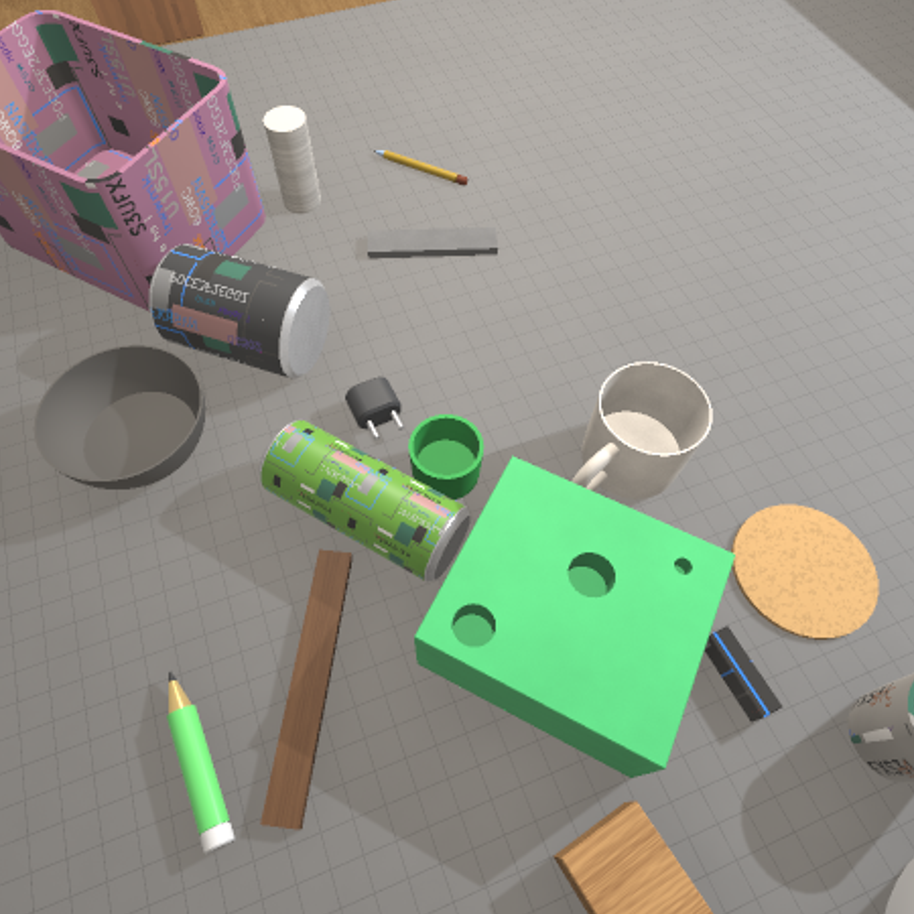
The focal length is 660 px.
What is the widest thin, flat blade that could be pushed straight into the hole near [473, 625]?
approx. 0.023 m

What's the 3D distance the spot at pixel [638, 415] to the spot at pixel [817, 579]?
approx. 0.160 m

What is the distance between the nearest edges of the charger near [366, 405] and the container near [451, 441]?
approx. 0.017 m

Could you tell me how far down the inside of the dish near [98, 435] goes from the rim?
approx. 0.035 m

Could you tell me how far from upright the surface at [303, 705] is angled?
approx. 90°

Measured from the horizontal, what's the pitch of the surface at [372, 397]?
approx. 1°

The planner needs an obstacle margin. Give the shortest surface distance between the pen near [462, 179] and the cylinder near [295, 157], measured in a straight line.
approx. 0.073 m

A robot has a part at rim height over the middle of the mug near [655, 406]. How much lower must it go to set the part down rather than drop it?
approx. 0.056 m

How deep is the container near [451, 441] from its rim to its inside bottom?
approx. 0.028 m

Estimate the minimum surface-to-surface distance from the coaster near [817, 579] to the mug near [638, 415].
approx. 0.053 m

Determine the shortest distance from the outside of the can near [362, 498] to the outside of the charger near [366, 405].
approx. 0.024 m

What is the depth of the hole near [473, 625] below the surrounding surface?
approx. 0.021 m

